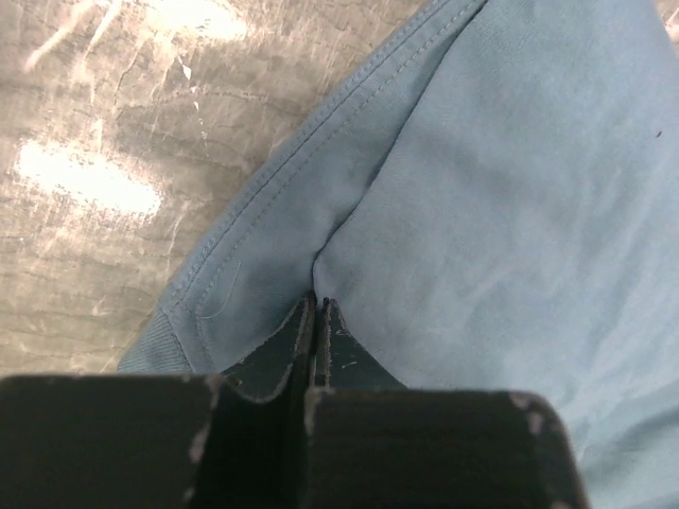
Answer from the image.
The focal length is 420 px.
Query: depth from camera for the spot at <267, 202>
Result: 0.13 meters
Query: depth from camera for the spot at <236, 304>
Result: 0.14 meters
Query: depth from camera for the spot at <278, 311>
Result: 0.15 meters
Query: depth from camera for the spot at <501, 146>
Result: 0.14 meters
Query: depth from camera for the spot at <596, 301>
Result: 0.18 meters
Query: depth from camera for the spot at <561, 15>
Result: 0.13 meters
